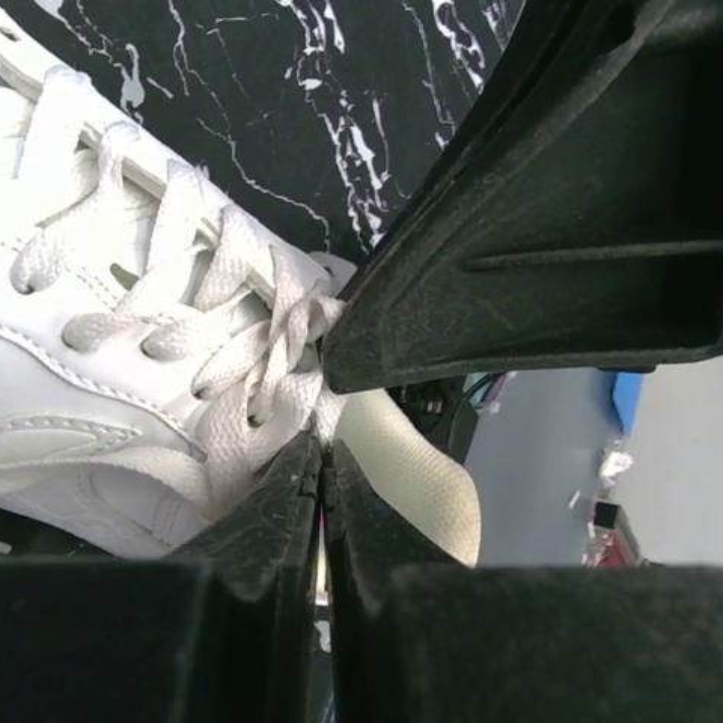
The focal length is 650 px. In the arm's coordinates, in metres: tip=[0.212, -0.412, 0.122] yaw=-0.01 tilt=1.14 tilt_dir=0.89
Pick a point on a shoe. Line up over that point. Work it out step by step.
Shoe: at (14, 324)
Where the gripper would land: (63, 404)
Gap right in the image ≈ -0.055 m
Gap up in the image ≈ 0.028 m
Image right, in the arm's axes = (cos(yaw), sin(yaw)) = (cos(-0.01), sin(-0.01)) = (1.000, -0.010)
Image up, in the arm's axes = (-sin(yaw), cos(yaw)) = (0.010, 1.000)
Move = gap right * image right + gap up * image up = -0.055 * (1.000, -0.010) + 0.028 * (0.010, 1.000) = (-0.055, 0.029) m
Goal = tip + move = (0.212, -0.412) + (-0.055, 0.029) = (0.157, -0.383) m
Length of the move = sqrt((-0.055)^2 + 0.029^2) = 0.062 m
Lined up before moving (within 0.02 m)? 0.062 >= 0.02, so no
